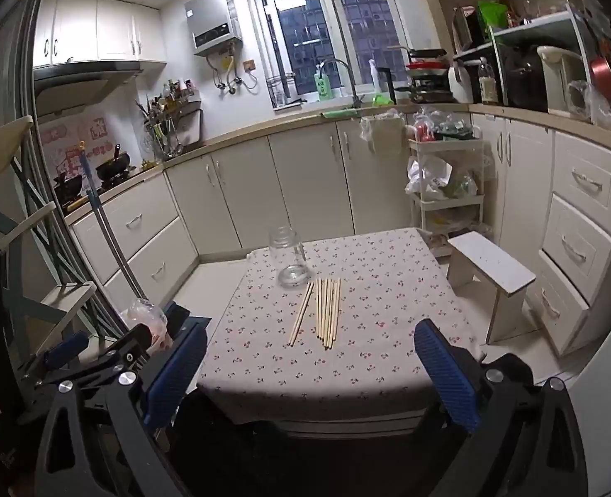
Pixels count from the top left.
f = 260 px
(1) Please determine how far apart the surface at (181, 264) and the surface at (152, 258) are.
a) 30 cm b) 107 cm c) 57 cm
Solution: a) 30 cm
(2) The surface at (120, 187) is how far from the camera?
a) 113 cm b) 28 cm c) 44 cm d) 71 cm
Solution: a) 113 cm
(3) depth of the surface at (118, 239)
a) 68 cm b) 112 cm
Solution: b) 112 cm
